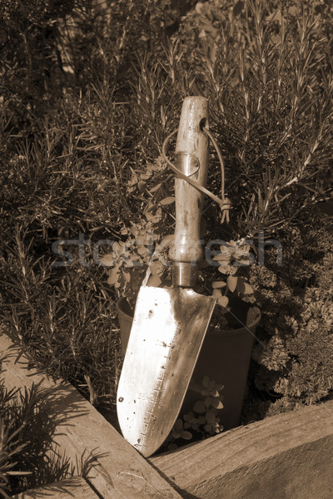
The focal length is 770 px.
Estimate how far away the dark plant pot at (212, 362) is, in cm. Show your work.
Edge pixels: (118, 317), (260, 317)
Actual size: about 13.4 cm
Apparent size = 260 - 118 = 142 px
Depth = focal length * actual size / apparent size = 770 * 13.4 / 142 = 72.7 cm
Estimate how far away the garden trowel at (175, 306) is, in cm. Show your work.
Edge pixels: (207, 101), (125, 440)
Actual size: about 30.6 cm
Apparent size = sqrt((207 - 125)^2 + (440 - 101)^2) = 349 px
Depth = focal length * actual size / apparent size = 770 * 30.6 / 349 = 67.5 cm
